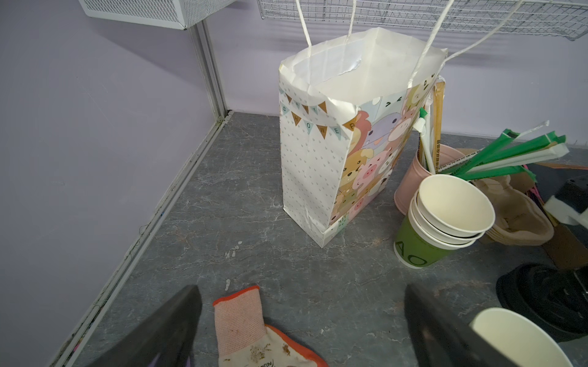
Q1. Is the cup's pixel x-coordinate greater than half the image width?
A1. Yes

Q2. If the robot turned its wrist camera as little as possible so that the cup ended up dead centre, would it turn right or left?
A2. Right

